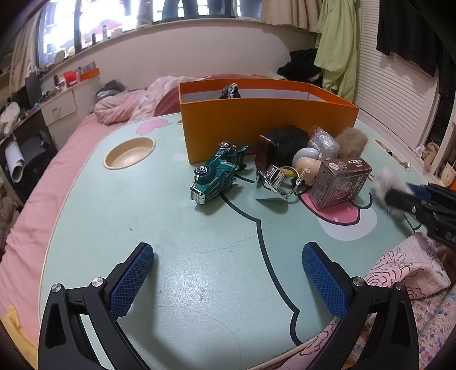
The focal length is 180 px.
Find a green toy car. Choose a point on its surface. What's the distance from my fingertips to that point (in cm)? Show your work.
Where the fingertips would meet: pixel (228, 243), depth ≈ 13.1 cm
Green toy car: pixel (214, 178), depth ≈ 14.0 cm
Forward = object depth − fingertip depth = 14.0 − 13.1 = 0.9 cm
Right of the fingertips ≈ -1.1 cm
Down from the fingertips ≈ -5.0 cm
Distance = √(forward² + right² + down²) = √(0.9² + (-1.1)² + (-5.0)²) = 5.2 cm
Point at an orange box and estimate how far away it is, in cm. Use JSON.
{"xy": [268, 104], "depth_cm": 15.8}
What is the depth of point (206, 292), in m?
0.100
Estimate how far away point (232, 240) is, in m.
0.128
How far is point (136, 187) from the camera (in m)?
0.164
